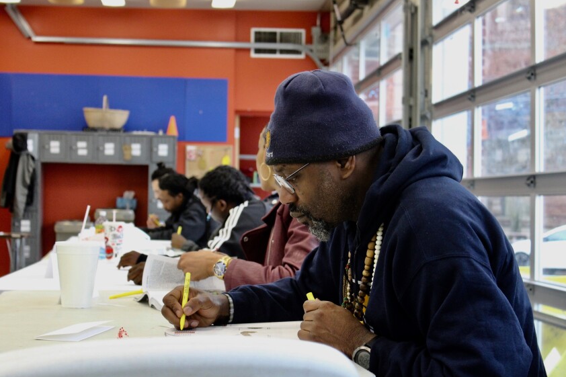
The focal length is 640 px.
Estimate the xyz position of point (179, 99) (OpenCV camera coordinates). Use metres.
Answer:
(-1.59, -1.36, 9.87)

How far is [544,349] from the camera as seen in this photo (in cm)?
384

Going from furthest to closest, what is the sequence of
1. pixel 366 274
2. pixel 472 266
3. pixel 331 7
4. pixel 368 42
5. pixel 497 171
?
pixel 331 7, pixel 368 42, pixel 497 171, pixel 366 274, pixel 472 266

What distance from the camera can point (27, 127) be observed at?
31.6 ft

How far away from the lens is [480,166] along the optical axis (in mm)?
4820

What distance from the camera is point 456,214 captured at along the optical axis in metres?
1.21

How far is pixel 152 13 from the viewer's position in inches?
392

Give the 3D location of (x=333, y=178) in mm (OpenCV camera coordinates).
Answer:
(119, -24, 1532)

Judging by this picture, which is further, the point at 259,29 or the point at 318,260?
the point at 259,29

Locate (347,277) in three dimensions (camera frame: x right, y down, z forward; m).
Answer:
(0.16, 0.23, 1.63)

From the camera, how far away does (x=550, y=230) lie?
3.79m

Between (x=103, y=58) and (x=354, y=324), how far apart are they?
9261 mm

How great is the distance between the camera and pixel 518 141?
13.7 feet

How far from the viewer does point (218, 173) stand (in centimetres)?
415

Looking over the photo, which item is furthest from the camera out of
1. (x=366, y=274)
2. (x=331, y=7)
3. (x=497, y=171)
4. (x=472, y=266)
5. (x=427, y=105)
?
(x=331, y=7)

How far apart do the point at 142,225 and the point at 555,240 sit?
714cm

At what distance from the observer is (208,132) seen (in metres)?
9.89

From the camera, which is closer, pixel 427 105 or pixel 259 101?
pixel 427 105

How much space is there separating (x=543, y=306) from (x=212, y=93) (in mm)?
7001

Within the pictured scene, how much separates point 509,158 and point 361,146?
3119 millimetres

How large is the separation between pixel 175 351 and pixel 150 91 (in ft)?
31.6

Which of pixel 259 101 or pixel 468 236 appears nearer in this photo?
pixel 468 236

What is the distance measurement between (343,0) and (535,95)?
571 centimetres
